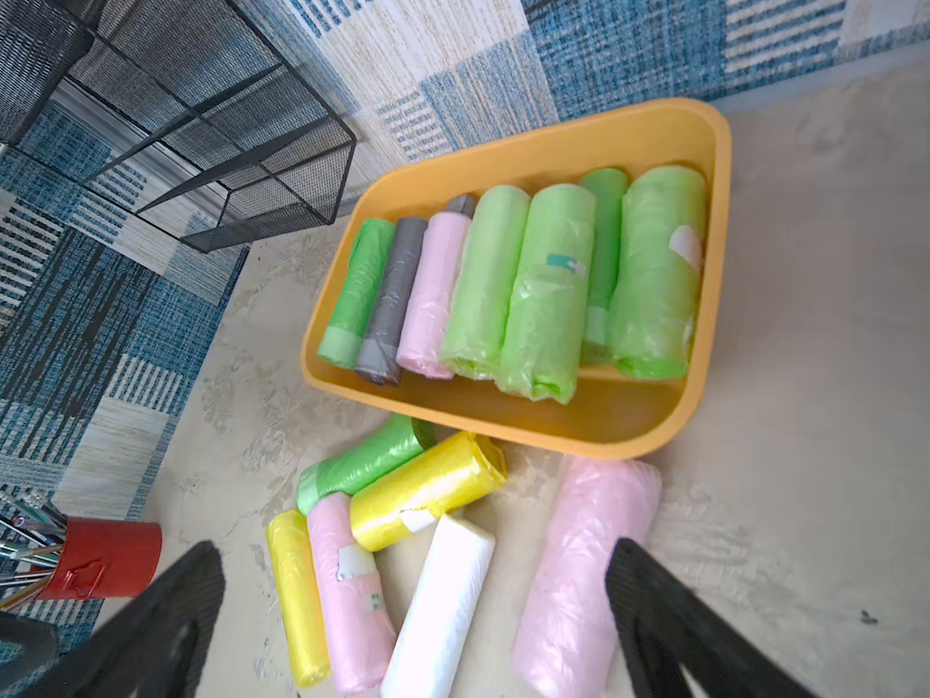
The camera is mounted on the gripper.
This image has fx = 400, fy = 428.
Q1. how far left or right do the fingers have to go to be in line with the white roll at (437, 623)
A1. Right: 1.6 centimetres.

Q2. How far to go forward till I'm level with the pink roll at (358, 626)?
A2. Approx. 11.7 centimetres.

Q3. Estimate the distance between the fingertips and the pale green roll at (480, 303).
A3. Approx. 21.3 centimetres.

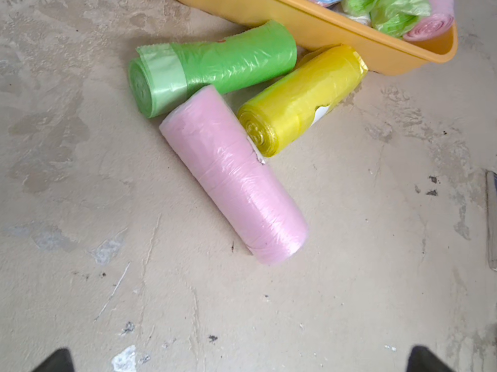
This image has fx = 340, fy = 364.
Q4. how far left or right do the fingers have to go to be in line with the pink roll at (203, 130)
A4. Left: 2.8 centimetres.

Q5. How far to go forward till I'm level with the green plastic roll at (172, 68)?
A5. Approx. 18.8 centimetres.

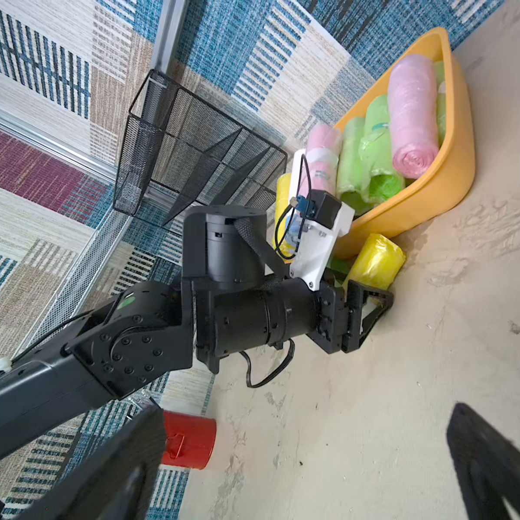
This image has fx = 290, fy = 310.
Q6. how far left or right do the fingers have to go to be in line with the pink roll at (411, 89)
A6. Right: 11.6 centimetres.

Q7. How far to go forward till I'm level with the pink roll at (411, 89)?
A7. Approx. 30.6 centimetres.

